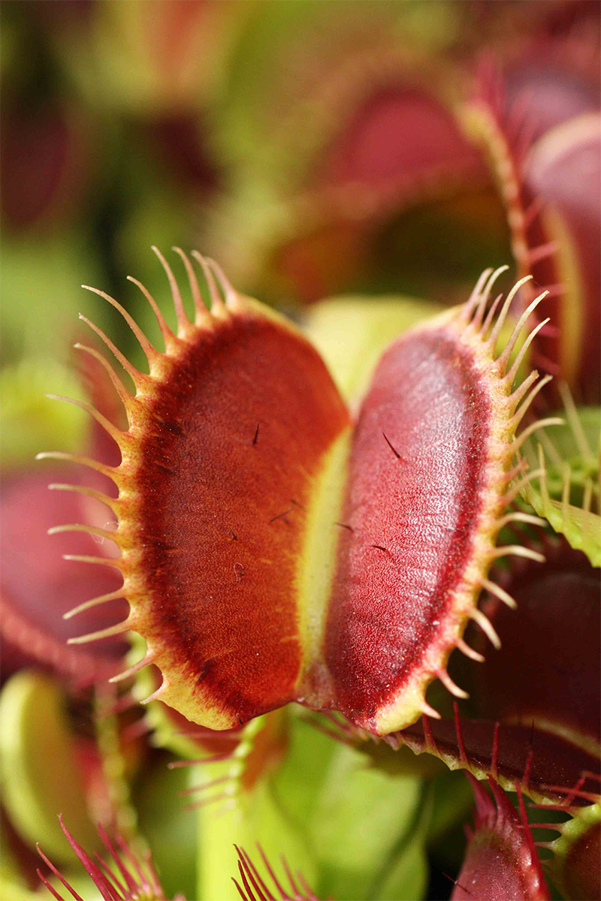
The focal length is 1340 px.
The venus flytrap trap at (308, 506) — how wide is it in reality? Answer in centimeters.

3.0

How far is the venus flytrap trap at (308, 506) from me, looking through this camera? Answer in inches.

3.3

